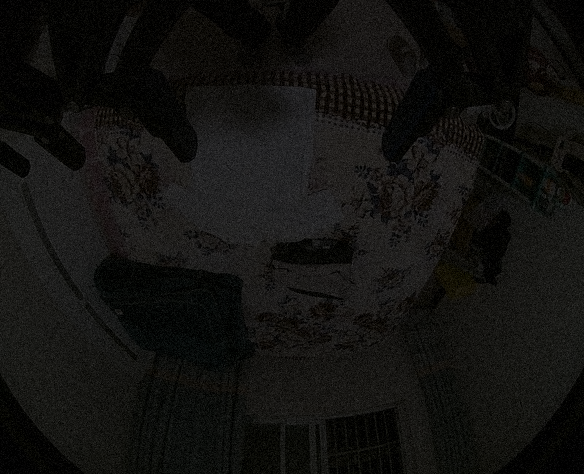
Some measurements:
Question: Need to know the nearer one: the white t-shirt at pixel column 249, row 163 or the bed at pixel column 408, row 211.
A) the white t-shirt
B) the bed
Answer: A) the white t-shirt

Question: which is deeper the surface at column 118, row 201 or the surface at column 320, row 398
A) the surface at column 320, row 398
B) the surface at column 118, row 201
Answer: A) the surface at column 320, row 398

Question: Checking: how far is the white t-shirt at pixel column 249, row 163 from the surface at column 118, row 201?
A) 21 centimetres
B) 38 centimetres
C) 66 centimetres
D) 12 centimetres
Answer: C) 66 centimetres

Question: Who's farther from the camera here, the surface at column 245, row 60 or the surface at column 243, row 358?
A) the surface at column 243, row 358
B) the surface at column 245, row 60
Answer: A) the surface at column 243, row 358

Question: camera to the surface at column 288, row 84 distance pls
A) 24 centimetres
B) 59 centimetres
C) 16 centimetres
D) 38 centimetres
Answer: B) 59 centimetres

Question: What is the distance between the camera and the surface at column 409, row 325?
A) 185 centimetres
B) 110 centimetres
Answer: A) 185 centimetres

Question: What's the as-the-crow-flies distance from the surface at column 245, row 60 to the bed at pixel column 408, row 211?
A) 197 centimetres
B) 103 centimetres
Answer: B) 103 centimetres

